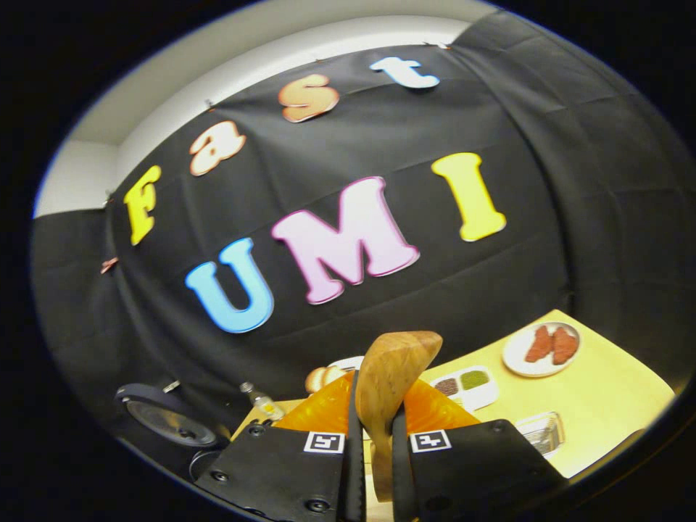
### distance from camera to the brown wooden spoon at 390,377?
8.3 cm

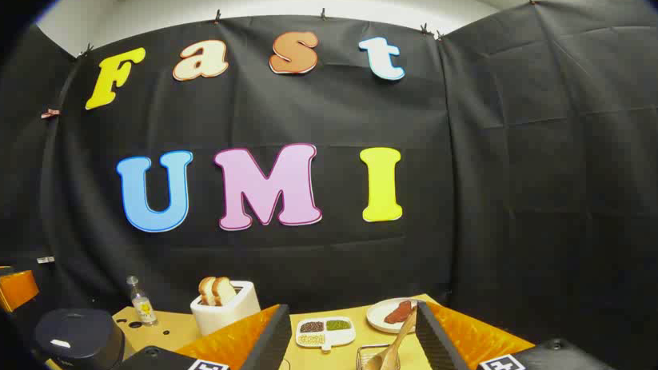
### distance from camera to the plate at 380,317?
65.2 cm

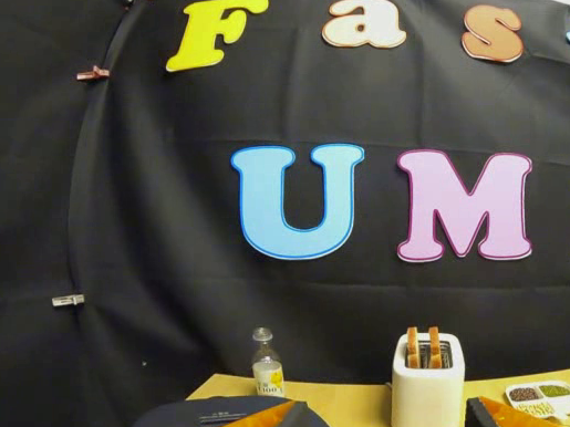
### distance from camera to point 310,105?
82.3 cm

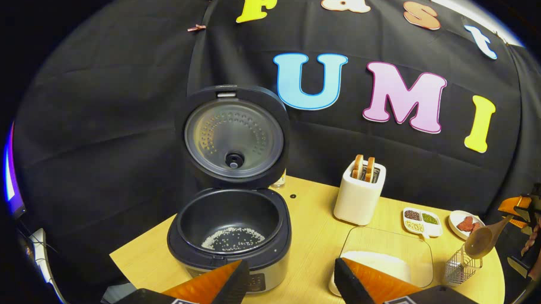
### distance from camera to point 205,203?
38.5 cm

